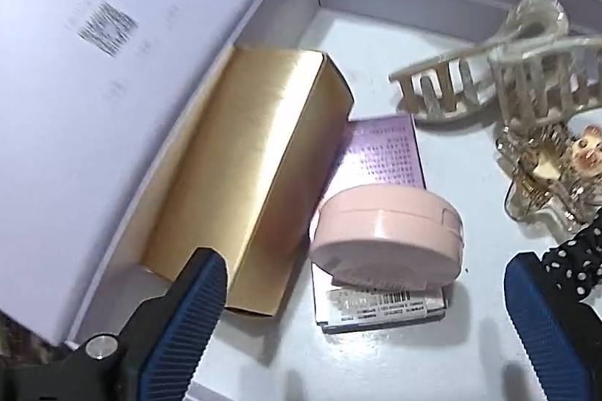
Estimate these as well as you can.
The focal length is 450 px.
1. Is the pink round compact broader than 7 cm?
[A] No
[B] Yes
A
2. The pink round compact: which way does the gold carton seen at (250,180) have to move to get there, right or left?
[A] left
[B] right
B
